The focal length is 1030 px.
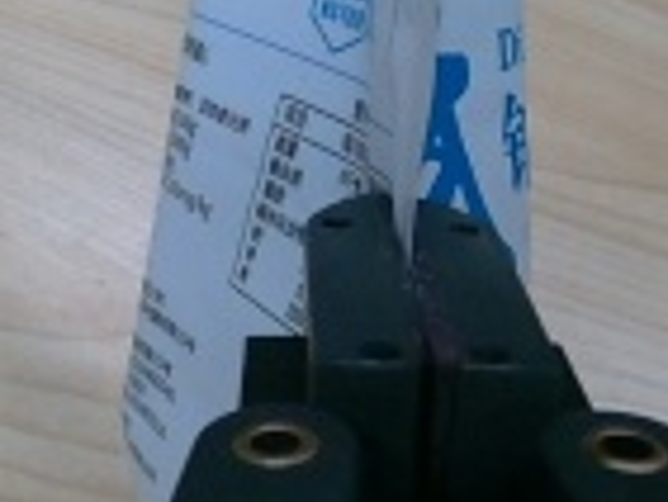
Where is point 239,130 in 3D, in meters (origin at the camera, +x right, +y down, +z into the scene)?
(-0.013, -0.017, 0.144)

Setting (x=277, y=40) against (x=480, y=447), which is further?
(x=277, y=40)

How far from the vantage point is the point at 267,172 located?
14.2 centimetres

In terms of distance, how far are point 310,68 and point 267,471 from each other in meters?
0.07

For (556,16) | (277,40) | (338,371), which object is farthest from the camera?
(556,16)

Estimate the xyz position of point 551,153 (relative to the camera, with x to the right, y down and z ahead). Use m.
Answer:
(0.059, -0.026, 0.282)

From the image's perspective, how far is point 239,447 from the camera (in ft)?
0.24

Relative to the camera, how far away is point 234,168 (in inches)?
5.73

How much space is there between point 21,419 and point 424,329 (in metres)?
0.17

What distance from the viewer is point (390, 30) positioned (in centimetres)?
12.3

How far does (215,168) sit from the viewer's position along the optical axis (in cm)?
14.8

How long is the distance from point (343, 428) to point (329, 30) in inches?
2.76

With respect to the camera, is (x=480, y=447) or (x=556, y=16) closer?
(x=480, y=447)

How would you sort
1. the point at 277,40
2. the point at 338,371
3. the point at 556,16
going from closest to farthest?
the point at 338,371 < the point at 277,40 < the point at 556,16

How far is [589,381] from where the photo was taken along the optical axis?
25.1cm

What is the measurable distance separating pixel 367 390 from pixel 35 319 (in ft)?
0.60

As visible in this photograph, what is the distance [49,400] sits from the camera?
0.24 metres

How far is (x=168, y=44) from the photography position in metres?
0.29

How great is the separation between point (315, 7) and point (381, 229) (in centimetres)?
3.6

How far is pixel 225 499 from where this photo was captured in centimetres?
6.7

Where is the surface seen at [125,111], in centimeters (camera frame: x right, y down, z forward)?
(-5.7, -3.8, 27.9)
